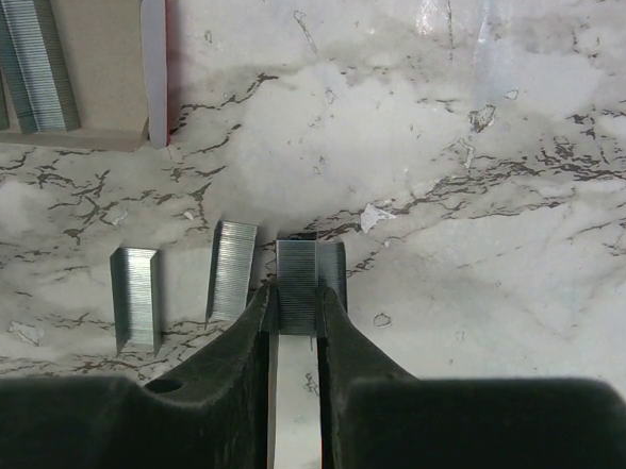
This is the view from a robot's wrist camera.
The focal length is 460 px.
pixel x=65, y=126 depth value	12.5 cm
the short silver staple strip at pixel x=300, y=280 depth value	14.7 cm
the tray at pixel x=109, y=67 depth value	12.5 cm
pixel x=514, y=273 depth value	15.2 cm
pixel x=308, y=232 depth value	14.5 cm
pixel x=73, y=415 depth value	3.3 cm
